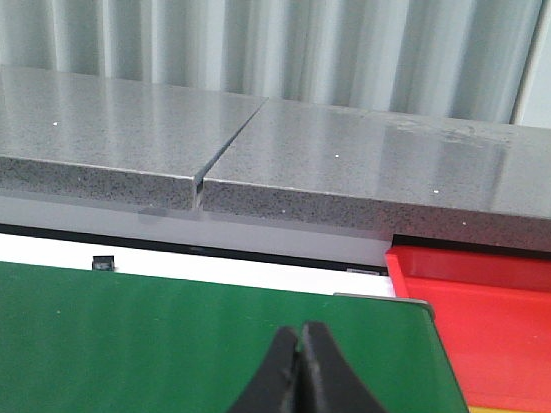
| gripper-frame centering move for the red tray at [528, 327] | right 22.3cm, down 19.4cm |
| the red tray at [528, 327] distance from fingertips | 44.4cm |
